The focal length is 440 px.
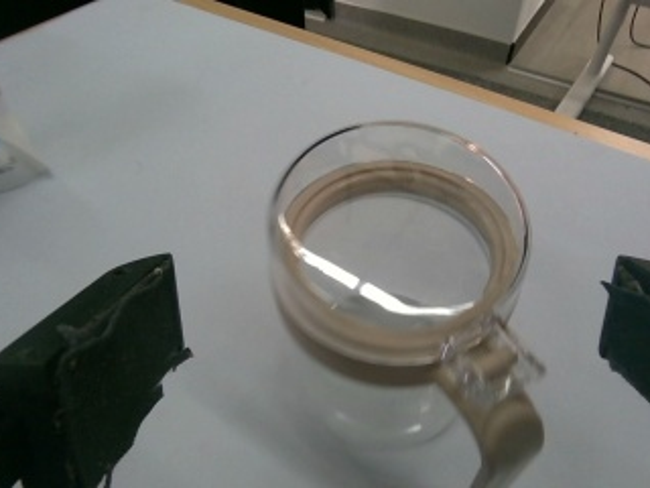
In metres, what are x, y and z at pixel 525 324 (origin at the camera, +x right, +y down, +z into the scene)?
(0.101, 0.041, 0.217)

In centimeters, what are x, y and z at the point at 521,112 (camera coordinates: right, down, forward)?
(16.1, -10.7, 35.1)

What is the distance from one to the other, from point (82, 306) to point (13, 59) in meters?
0.442

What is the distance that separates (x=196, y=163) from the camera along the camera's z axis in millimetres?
307

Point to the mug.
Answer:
(399, 253)

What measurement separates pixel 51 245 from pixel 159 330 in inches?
8.99

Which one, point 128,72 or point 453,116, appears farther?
point 128,72

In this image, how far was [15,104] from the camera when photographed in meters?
0.361

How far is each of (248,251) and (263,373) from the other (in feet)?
0.245

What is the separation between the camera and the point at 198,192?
29.0 cm

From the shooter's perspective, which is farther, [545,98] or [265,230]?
[545,98]

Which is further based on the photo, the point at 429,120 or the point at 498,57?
the point at 498,57

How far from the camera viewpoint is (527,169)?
284 millimetres

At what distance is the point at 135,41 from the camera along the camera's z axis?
0.417 m

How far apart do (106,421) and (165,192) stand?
0.791 feet

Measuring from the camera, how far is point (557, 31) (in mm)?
1637

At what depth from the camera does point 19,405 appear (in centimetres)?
5.9

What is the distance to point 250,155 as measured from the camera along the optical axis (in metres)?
0.309
